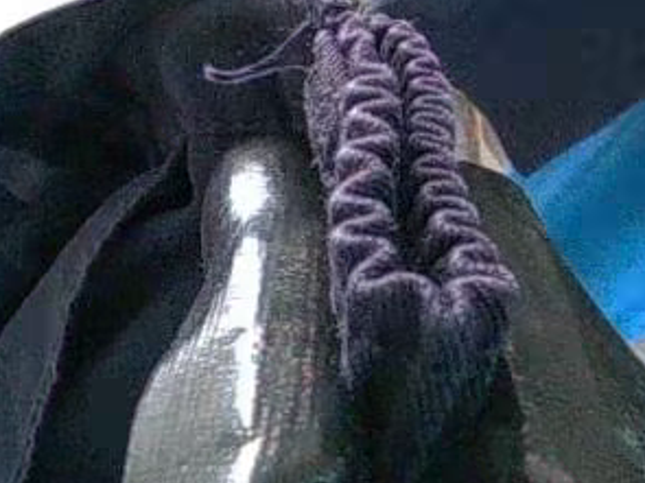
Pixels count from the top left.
Compare the depth of pixel <353, 276> and pixel <353, 44>; which is closer to the camera?
Answer:
Pixel <353, 276> is closest.
Pixel <53, 64> is how far from pixel <226, 248>? Roughly is fine.
Answer:
Somewhere around 79 mm.
Depth to pixel <53, 64>, please. Roughly is fine.
Answer:
Pixel <53, 64> sits about 136 mm away.
